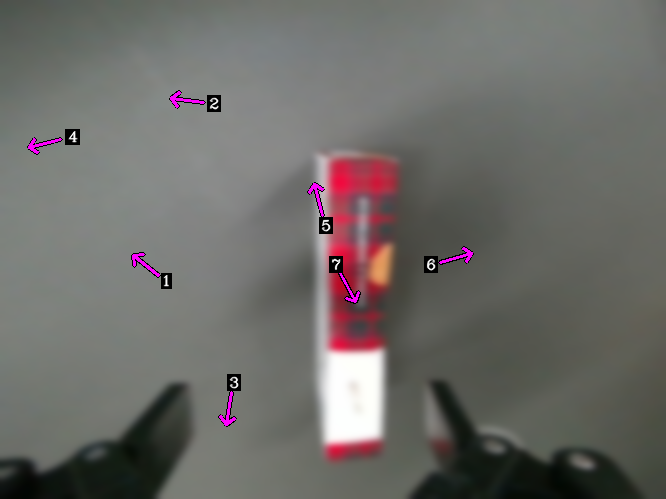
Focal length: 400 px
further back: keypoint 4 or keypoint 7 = keypoint 4
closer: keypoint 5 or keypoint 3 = keypoint 5
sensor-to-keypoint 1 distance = 32.8cm
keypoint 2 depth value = 30.0cm
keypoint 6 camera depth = 36.4cm
